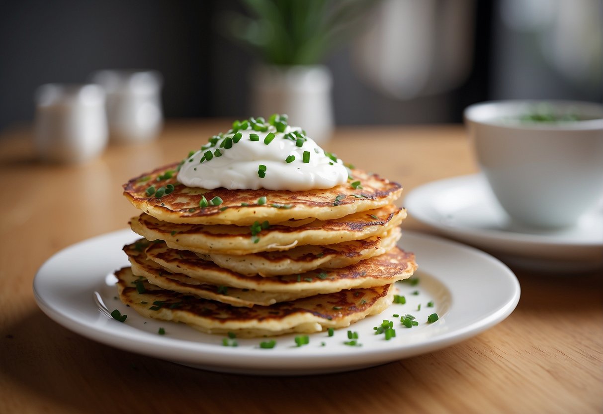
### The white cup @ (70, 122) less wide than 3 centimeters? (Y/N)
N

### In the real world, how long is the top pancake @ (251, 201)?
roughly 12.0 centimeters

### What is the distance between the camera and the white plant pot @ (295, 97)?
roughly 102.5 centimeters

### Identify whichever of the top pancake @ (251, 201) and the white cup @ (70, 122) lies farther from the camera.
the white cup

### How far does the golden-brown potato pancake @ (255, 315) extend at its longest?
roughly 11.5 centimeters

